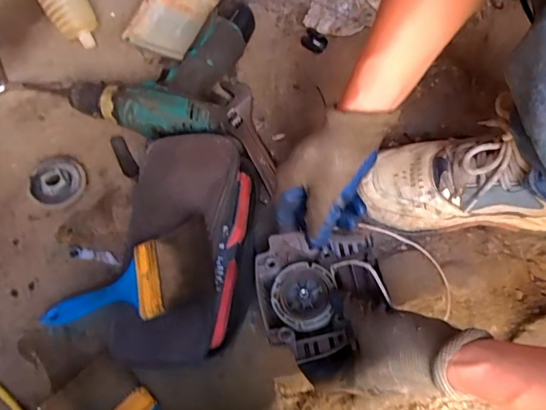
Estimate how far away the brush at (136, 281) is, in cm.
42.7
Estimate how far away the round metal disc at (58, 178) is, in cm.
50.0
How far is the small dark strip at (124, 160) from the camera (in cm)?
51.5
